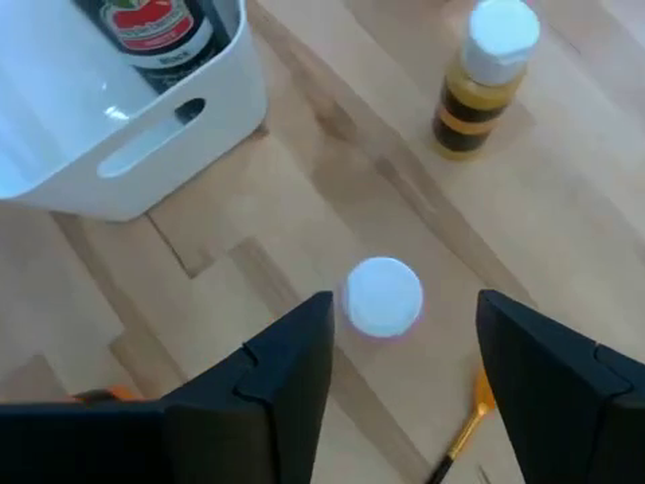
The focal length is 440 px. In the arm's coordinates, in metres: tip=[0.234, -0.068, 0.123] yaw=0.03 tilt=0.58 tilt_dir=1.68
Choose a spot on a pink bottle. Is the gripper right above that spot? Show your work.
Pink bottle: pixel (383, 295)
Where the gripper would land: (411, 317)
Offset right in the picture ≈ -0.010 m
Offset up in the picture ≈ 0.007 m
Picture right, in the arm's axes = (cos(yaw), sin(yaw)) = (cos(0.03), sin(0.03)) = (1.000, 0.030)
Picture up, in the arm's axes = (-sin(yaw), cos(yaw)) = (-0.030, 1.000)
Move = offset right × picture right + offset up × picture up = -0.010 × (1.000, 0.030) + 0.007 × (-0.030, 1.000) = (-0.010, 0.007) m
New position = tip + move = (0.234, -0.068) + (-0.010, 0.007) = (0.224, -0.061) m
Length of the move = √((-0.010)² + 0.007²) = 0.012 m
Lined up (within 0.02 m)? 0.012 < 0.02, so yes
